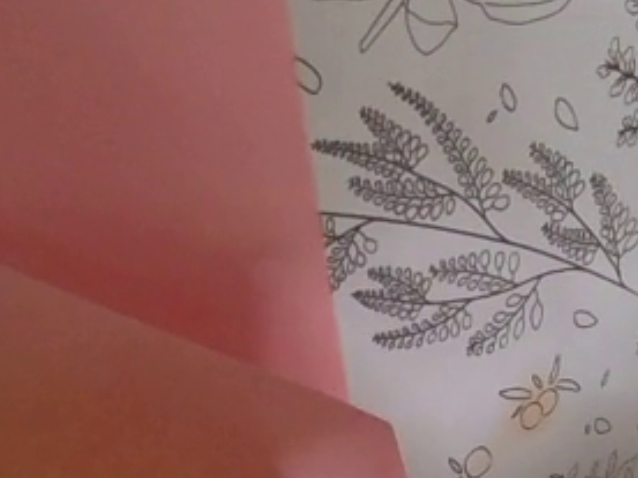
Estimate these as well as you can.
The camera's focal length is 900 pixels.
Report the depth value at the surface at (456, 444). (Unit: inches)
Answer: about 5.6 inches
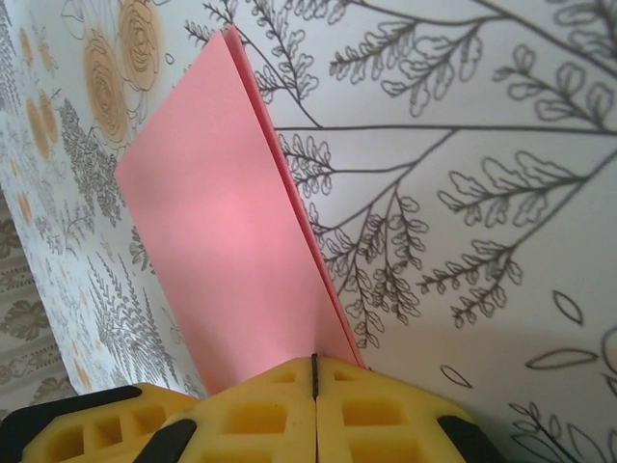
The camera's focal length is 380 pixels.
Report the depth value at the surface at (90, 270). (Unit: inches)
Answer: about 10.0 inches
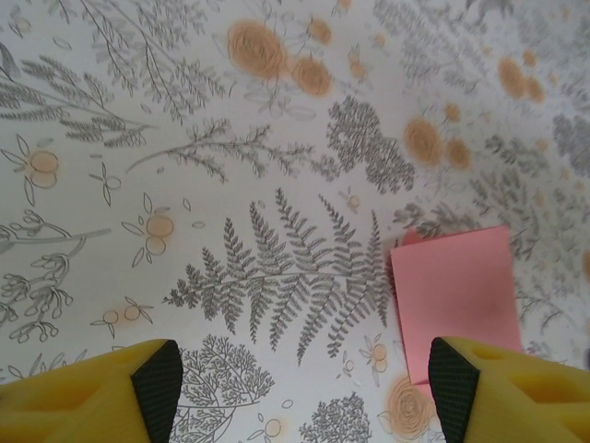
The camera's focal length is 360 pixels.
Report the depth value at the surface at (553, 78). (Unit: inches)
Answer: about 16.6 inches
